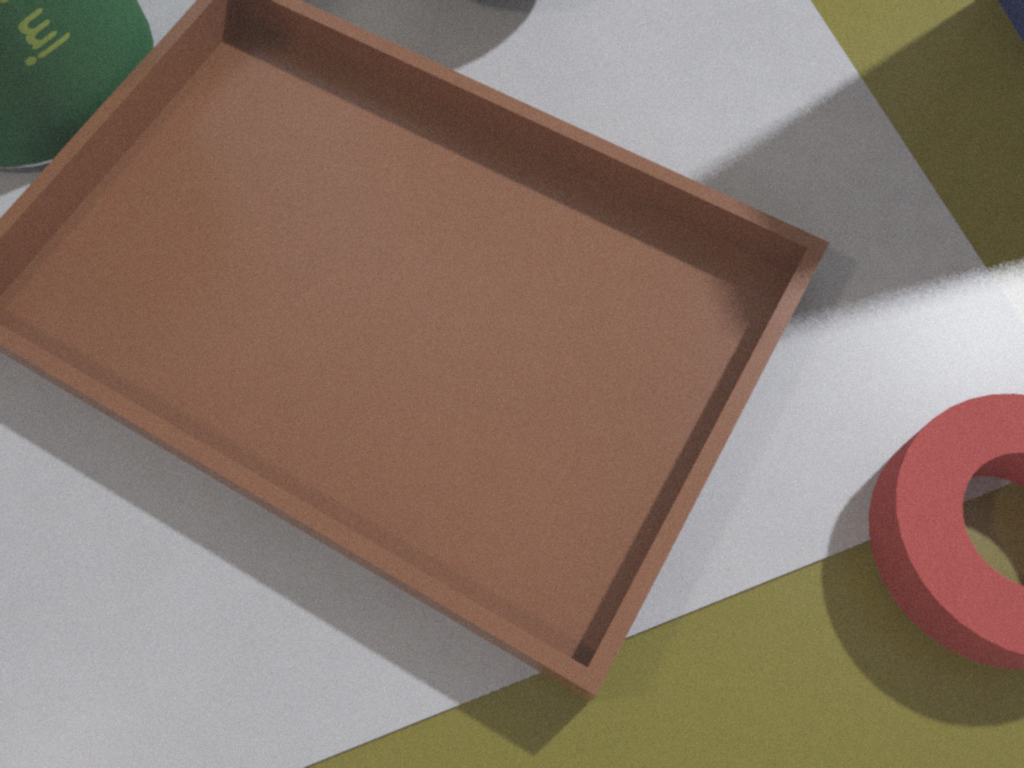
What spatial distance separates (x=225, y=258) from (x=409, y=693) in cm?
12.7

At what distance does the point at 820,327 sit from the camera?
256 mm

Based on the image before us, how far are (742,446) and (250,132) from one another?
0.166 meters

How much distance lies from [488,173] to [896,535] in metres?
0.145

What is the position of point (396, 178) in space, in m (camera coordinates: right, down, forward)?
(-0.033, -0.059, 0.273)

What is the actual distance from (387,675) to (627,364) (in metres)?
0.098

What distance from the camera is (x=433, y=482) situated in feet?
0.781

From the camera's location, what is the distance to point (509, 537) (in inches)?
9.15

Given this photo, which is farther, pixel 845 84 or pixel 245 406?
pixel 845 84

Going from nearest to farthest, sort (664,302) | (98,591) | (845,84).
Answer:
(98,591) < (664,302) < (845,84)

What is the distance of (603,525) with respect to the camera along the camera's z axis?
233 mm

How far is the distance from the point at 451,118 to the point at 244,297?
0.263ft

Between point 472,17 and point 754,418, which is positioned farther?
point 472,17

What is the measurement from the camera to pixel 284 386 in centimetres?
24.8

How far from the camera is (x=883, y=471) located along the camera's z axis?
0.779 ft

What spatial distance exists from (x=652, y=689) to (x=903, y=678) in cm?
5.9

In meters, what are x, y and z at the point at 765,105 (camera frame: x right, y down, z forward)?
(0.076, -0.083, 0.285)

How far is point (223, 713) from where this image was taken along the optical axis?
0.220m

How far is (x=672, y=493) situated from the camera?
0.236 metres

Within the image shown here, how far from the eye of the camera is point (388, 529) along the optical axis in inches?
9.19

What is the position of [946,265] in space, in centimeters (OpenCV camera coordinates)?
(12.0, -3.3, 26.3)

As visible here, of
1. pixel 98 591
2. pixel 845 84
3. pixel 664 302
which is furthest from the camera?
pixel 845 84
